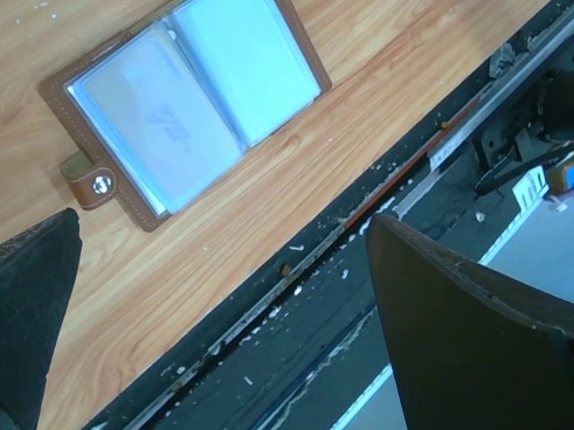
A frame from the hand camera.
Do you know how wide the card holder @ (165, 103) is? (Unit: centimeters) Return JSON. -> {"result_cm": 10.0}
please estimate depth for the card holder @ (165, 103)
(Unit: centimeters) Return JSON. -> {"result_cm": 28.7}
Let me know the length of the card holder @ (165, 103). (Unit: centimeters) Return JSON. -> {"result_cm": 17.2}
